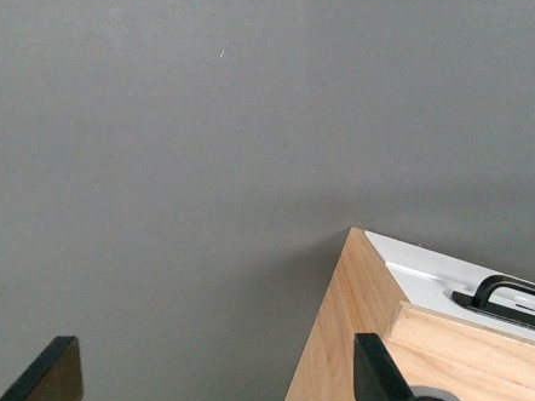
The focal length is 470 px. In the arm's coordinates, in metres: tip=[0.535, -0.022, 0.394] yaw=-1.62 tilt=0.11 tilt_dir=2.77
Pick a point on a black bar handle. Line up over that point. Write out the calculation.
Black bar handle: at (493, 282)
Spot straight below the gripper: (251, 176)
Offset right in the image ≈ 0.218 m
Offset up in the image ≈ -0.071 m
Image right, in the arm's axes = (cos(yaw), sin(yaw)) = (cos(-1.62), sin(-1.62)) = (-0.049, -0.999)
Image up, in the arm's axes = (-sin(yaw), cos(yaw)) = (0.999, -0.049)
Move = offset right × image right + offset up × image up = 0.218 × (-0.049, -0.999) + (-0.071) × (0.999, -0.049) = (-0.082, -0.214) m
Goal = tip + move = (0.535, -0.022) + (-0.082, -0.214) = (0.453, -0.236) m
Length of the move = √((-0.082)² + (-0.214)²) = 0.229 m
Already lined up (within 0.02 m)? 0.229 ≥ 0.02, so no
